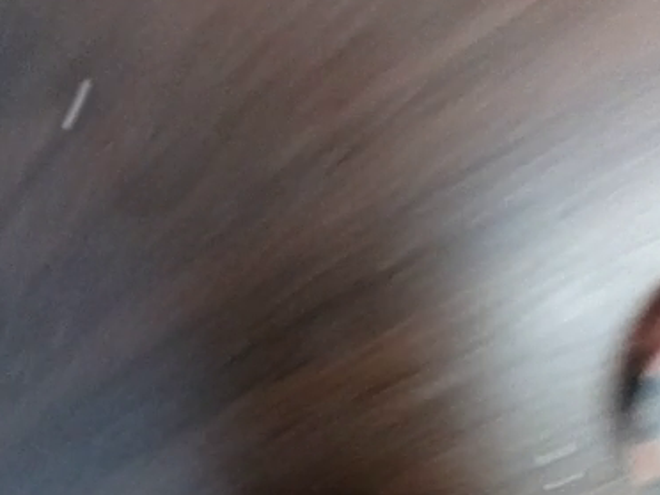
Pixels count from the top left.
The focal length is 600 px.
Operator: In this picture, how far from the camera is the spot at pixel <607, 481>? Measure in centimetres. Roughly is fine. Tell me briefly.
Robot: The spot at pixel <607, 481> appears at a camera distance of 8 centimetres.
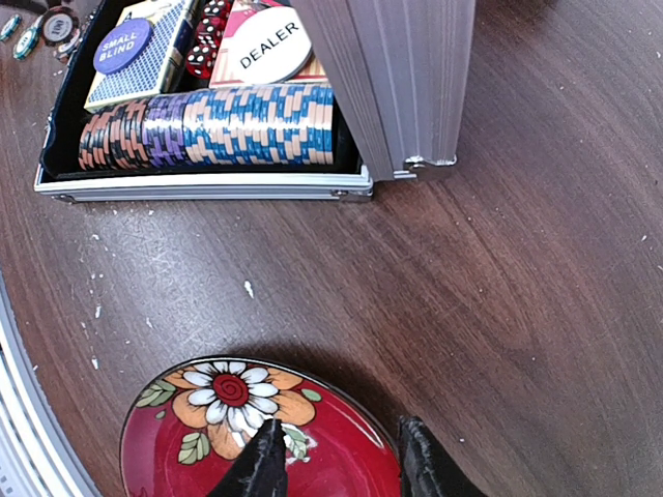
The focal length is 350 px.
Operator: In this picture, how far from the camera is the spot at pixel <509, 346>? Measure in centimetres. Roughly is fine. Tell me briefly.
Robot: The spot at pixel <509, 346> appears at a camera distance of 16 centimetres.
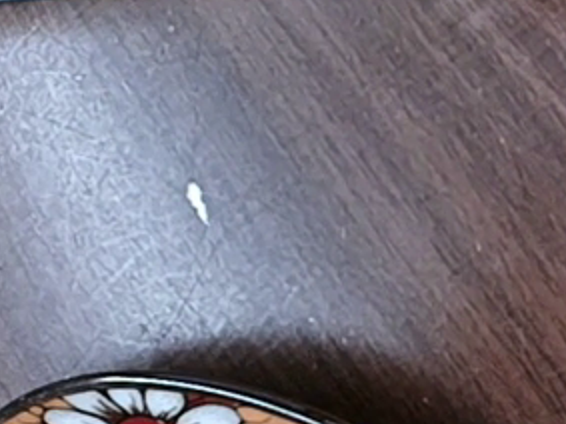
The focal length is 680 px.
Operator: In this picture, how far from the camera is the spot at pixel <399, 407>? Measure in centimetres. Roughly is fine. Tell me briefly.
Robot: The spot at pixel <399, 407> appears at a camera distance of 13 centimetres.
